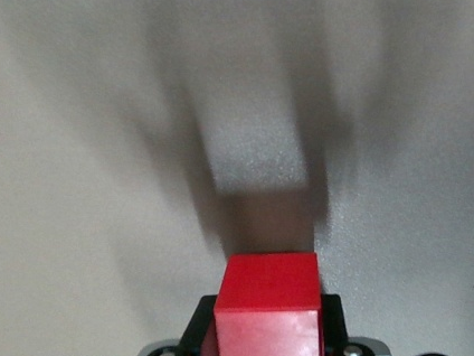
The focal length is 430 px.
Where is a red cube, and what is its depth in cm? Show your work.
Location: (271, 331)
Edge pixels: (215, 325), (321, 321)
Span in the image = sqrt((321 - 215)^2 + (325 - 321)^2) = 106 px
True span ≈ 3.4 cm
Distance from the camera = focal length * true span / span in the image = 430 * 3.4 / 106 = 13.8 cm
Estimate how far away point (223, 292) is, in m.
0.146
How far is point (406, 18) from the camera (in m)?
0.139
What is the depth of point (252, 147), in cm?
15.7
